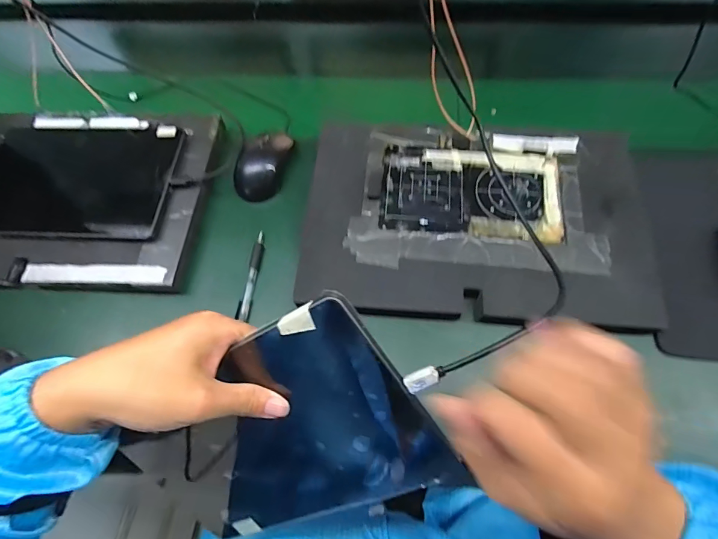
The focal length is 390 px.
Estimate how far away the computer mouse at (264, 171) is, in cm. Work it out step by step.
Edge pixels: (273, 132), (250, 202)
True size: about 10.2 cm
Size in the image = sqrt((273 - 250)^2 + (202 - 132)^2) = 74 px
Depth = focal length * true size / size in the image = 390 * 10.2 / 74 = 53.8 cm
